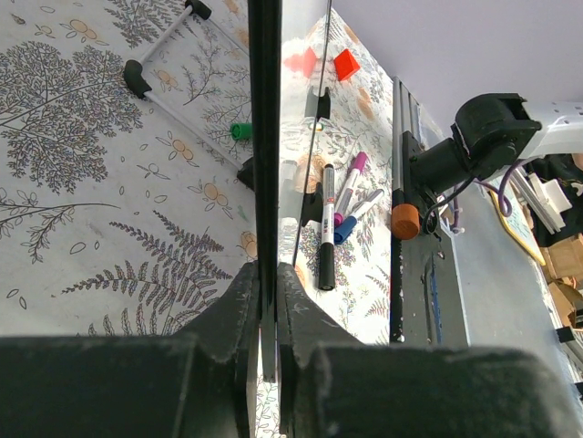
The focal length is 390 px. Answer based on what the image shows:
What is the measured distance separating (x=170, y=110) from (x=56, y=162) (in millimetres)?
98

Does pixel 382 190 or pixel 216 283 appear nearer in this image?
pixel 216 283

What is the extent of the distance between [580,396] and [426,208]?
0.456 meters

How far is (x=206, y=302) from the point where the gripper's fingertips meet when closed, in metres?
0.081

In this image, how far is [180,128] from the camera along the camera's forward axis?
26.6 centimetres

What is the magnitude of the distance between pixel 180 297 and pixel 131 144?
0.314 feet

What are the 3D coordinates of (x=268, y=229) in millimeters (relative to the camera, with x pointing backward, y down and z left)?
(-104, 3, 6)

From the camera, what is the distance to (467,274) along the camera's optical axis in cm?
54.9

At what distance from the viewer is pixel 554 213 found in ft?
4.603

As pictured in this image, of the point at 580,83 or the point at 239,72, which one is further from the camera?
the point at 580,83

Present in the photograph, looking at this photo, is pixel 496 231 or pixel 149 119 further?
pixel 496 231

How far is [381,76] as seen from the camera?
28.21 inches

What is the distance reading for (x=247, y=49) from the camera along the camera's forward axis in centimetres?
39.1

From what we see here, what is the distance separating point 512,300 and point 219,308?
2.220 feet

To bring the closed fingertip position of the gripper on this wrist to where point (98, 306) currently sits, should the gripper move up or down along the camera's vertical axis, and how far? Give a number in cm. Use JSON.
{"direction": "down", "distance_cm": 1.9}

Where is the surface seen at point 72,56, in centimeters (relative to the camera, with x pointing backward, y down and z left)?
(-22.6, -9.7, 13.1)

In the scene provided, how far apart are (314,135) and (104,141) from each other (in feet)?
0.785

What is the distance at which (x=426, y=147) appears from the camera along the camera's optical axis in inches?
27.45

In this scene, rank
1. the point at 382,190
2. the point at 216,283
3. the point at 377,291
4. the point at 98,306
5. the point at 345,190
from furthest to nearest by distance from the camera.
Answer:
the point at 382,190, the point at 345,190, the point at 377,291, the point at 216,283, the point at 98,306

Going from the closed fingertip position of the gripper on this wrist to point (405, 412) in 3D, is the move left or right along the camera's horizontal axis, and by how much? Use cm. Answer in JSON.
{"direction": "right", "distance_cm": 1.8}

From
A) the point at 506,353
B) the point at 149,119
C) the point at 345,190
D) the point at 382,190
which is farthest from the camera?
the point at 382,190

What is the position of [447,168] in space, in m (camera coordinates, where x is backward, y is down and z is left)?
(-0.527, -0.067, -0.206)

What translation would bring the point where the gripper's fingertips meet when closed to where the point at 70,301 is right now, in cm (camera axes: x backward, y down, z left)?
(-1.5, 1.5, 8.6)

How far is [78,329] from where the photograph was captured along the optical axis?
16.1 cm

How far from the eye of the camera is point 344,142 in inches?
18.05

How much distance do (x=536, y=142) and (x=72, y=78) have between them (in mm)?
497

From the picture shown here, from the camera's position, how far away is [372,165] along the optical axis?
1.604ft
